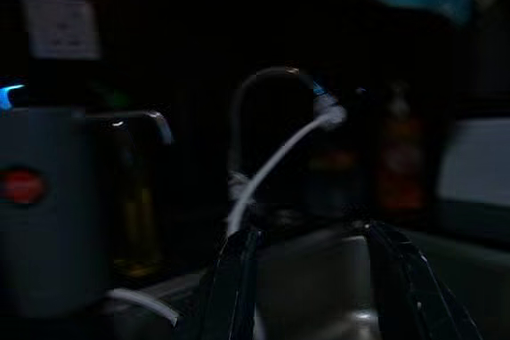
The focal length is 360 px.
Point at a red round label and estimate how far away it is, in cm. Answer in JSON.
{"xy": [24, 186], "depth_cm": 41.2}
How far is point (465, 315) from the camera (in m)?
0.070
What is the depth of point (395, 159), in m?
0.785
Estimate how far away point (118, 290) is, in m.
0.508
